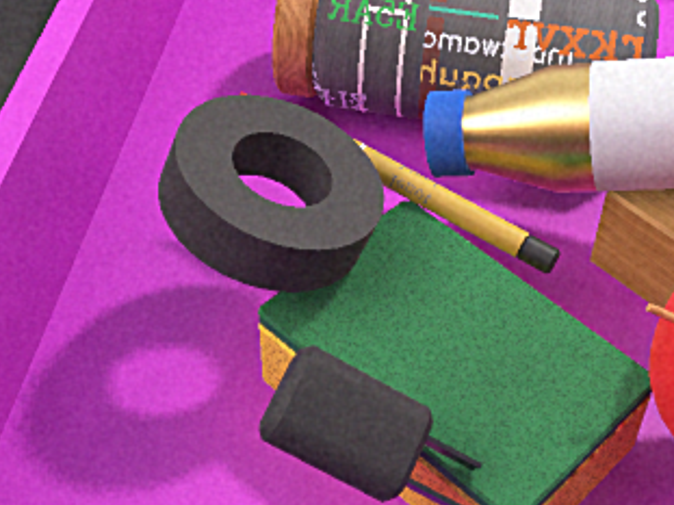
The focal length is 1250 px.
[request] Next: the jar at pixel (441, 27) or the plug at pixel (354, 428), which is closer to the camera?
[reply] The plug
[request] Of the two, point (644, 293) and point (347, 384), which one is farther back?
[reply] Point (644, 293)
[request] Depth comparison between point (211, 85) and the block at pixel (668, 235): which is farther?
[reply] Point (211, 85)
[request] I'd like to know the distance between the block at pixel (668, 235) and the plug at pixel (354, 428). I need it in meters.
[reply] Roughly 0.140 m
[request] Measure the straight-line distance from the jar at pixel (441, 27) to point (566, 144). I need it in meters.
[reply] Roughly 0.075 m
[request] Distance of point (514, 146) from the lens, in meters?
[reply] Roughly 0.412 m
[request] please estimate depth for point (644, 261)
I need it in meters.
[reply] Roughly 0.424 m
